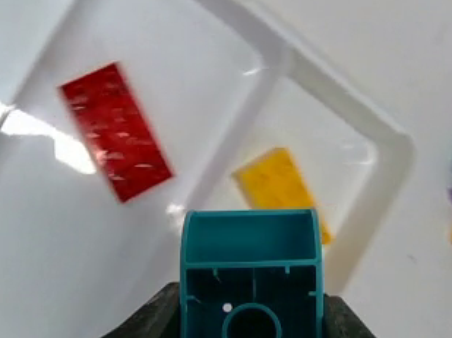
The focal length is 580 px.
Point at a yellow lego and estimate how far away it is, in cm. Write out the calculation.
Pixel: (269, 182)
Opposite edges: (249, 203), (300, 175)
Span in pixels = √((300 - 249)² + (203 - 175)²) = 58 px
Real span ≈ 3.4 cm
Depth = focal length × real span / span in pixels = 580 × 3.4 / 58 = 34.0 cm
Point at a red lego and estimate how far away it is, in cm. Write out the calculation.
Pixel: (126, 152)
Opposite edges: (88, 75), (145, 191)
Span in pixels = √((145 - 88)² + (191 - 75)²) = 129 px
Real span ≈ 6.2 cm
Depth = focal length × real span / span in pixels = 580 × 6.2 / 129 = 27.9 cm
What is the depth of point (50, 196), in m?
0.293
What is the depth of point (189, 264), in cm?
13.5
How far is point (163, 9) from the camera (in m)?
0.304
